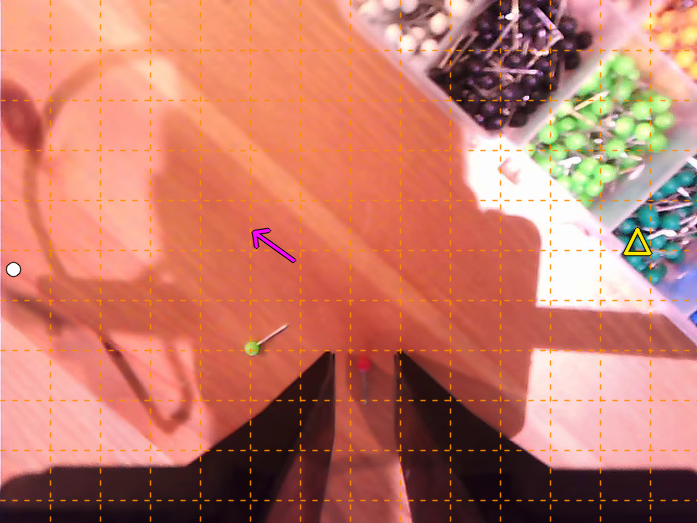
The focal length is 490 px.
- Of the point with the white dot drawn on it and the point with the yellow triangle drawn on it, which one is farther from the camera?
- the point with the white dot drawn on it
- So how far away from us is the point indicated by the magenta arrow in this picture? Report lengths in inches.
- approximately 5.2 inches
